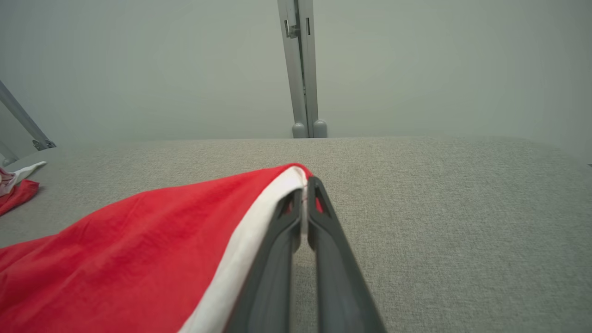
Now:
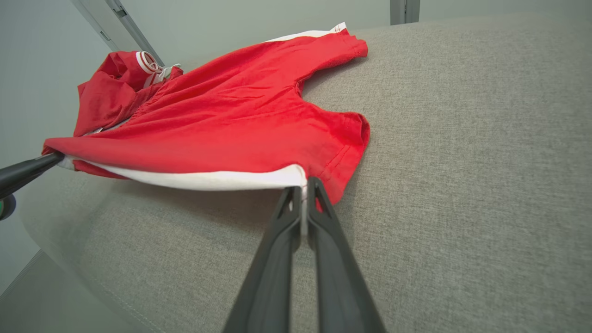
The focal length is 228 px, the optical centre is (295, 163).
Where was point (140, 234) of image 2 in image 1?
out of view
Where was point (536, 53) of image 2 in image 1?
[399, 208]
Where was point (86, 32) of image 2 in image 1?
out of view
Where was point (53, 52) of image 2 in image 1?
out of view
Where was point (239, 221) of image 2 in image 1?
out of view
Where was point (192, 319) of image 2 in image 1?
out of view
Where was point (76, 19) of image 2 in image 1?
out of view
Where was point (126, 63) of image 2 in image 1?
out of view
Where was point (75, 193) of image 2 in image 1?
out of view
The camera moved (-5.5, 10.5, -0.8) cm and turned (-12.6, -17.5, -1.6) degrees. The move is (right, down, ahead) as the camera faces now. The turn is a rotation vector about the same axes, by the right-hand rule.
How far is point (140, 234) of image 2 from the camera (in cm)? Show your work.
Same point in image 1: out of view, so can't triangulate
Depth by eye ~ 21.5 cm
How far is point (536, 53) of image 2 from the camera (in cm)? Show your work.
Same point in image 1: (399, 208)
Lens distortion: too large to triangulate
Depth by eye ~ 20.0 cm
